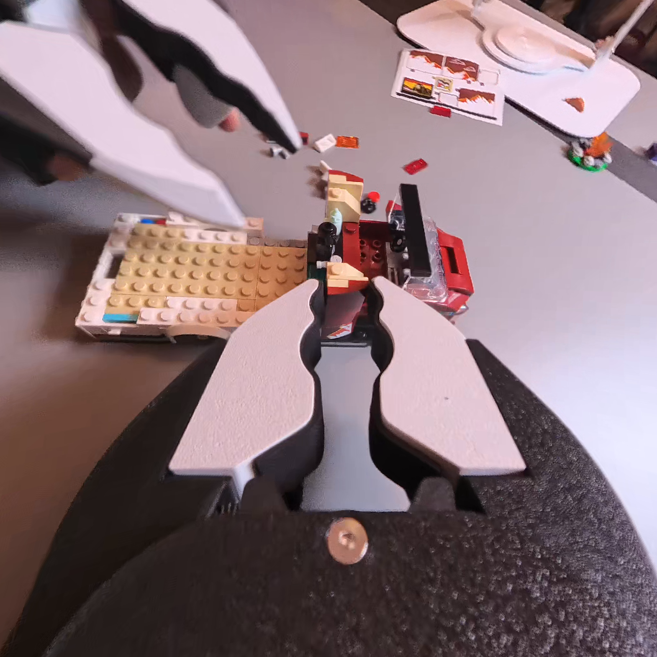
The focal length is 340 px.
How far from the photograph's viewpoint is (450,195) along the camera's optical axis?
22.9 cm

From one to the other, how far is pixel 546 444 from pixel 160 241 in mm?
182

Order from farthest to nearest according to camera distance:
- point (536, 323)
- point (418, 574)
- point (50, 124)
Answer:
point (536, 323), point (50, 124), point (418, 574)

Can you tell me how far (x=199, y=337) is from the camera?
0.171 m

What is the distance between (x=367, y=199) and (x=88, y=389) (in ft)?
0.597

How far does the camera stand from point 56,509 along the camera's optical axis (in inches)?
5.64

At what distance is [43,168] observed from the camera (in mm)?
132

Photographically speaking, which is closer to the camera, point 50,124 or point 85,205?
point 50,124

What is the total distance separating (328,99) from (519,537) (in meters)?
0.303

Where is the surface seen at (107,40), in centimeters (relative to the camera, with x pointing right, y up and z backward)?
(-9.5, 12.6, -14.2)

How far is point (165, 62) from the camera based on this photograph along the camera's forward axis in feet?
0.496

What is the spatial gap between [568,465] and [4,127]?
0.181 m

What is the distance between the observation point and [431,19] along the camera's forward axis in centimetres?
32.2

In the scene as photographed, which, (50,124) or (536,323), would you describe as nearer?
(50,124)

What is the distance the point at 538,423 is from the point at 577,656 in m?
0.038

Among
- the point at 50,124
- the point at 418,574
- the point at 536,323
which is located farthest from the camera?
the point at 536,323

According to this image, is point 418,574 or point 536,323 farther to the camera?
point 536,323

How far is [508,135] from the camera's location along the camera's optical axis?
262 millimetres

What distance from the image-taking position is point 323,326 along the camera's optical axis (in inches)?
6.02

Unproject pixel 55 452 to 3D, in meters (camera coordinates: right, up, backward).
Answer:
(-0.112, -0.050, -0.151)

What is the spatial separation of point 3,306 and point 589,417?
0.300m

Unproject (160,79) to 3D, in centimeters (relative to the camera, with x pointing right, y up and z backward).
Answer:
(-12.8, 19.2, -25.2)

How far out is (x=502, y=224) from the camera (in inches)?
8.72
